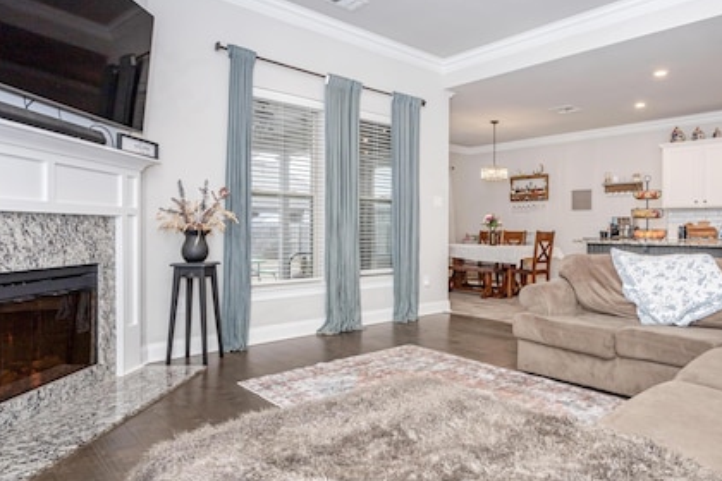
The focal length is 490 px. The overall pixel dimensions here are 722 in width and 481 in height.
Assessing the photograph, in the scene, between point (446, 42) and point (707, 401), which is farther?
point (446, 42)

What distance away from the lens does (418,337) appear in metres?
4.65

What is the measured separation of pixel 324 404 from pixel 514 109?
6.00 metres

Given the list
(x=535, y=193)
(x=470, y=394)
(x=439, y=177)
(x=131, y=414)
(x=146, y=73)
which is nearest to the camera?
(x=470, y=394)

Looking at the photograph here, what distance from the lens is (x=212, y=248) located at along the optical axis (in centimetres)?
430

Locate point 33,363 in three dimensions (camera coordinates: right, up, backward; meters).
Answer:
(-1.78, -0.68, -2.96)

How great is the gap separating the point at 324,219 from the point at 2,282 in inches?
106

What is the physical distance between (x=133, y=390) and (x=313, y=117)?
2.92 metres

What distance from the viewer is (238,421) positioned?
208 centimetres

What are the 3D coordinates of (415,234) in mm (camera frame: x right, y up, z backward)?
(661, 67, -5596)

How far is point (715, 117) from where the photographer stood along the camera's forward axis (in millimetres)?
6701

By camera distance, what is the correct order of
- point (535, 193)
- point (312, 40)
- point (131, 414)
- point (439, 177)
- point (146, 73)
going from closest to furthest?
point (131, 414)
point (146, 73)
point (312, 40)
point (439, 177)
point (535, 193)

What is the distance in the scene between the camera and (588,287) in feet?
11.4

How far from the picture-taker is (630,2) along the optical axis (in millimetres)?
4047

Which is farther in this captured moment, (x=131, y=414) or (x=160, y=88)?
(x=160, y=88)

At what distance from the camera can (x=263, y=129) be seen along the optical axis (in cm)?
465

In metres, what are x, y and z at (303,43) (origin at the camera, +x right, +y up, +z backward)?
(-0.52, 1.90, -4.84)

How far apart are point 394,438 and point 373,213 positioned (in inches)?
159

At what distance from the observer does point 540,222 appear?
9.22 meters

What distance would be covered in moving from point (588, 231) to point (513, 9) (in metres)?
5.23

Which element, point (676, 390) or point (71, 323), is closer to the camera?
point (676, 390)

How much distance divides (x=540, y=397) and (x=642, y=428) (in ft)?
5.07

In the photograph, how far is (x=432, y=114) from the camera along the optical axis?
5916mm
